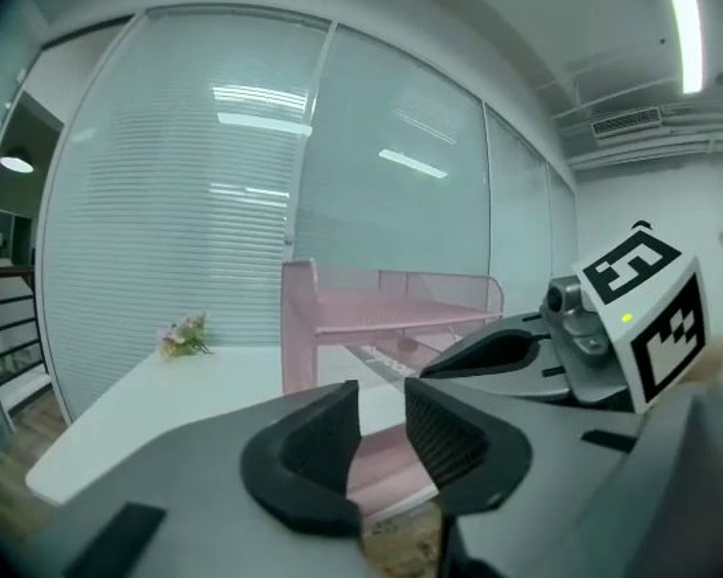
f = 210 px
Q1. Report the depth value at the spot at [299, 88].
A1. 60.8 centimeters

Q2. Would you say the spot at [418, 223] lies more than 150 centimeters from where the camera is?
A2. Nope

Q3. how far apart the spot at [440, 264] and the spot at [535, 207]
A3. 118.6 centimeters

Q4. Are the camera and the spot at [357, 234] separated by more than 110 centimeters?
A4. Nope

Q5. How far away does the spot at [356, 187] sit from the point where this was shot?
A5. 75.0 centimeters

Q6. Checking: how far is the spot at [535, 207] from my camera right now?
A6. 125.0 centimeters

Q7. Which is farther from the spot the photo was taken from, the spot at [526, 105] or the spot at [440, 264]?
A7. The spot at [526, 105]

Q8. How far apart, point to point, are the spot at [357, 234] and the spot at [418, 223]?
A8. 29.9 centimeters

